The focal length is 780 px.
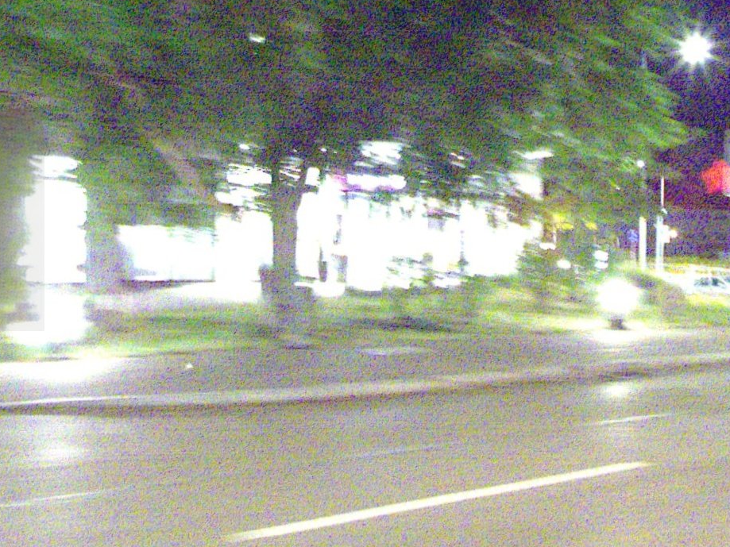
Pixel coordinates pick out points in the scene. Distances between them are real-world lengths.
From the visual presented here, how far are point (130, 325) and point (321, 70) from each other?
5.03 metres

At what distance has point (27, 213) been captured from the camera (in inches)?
828

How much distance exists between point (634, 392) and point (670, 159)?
44.6 ft

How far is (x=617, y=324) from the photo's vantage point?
41.8 ft

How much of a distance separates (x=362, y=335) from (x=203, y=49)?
437 centimetres

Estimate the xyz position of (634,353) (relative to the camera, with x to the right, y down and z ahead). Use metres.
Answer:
(3.62, 1.04, 10.56)

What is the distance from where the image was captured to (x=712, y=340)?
1154cm

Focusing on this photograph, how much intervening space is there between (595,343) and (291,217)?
4512 millimetres

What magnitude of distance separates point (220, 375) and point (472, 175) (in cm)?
781

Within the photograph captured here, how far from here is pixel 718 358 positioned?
413 inches

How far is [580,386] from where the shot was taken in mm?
8302

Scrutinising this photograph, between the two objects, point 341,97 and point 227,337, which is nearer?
point 227,337

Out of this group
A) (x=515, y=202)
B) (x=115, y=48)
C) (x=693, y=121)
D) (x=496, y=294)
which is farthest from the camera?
(x=693, y=121)

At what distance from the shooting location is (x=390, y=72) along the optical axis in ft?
37.0

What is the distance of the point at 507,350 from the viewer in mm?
9831

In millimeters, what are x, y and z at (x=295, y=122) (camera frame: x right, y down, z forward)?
(-947, -1985, 10639)

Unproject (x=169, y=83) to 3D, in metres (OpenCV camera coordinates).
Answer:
(-2.64, -2.47, 10.48)

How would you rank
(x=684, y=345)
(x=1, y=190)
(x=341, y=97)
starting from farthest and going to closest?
(x=341, y=97), (x=684, y=345), (x=1, y=190)

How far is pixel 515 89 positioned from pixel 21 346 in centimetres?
707

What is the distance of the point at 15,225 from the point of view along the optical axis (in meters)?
21.0

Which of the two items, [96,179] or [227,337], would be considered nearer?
[227,337]

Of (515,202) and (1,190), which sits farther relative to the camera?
(515,202)

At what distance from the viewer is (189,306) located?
15.2m
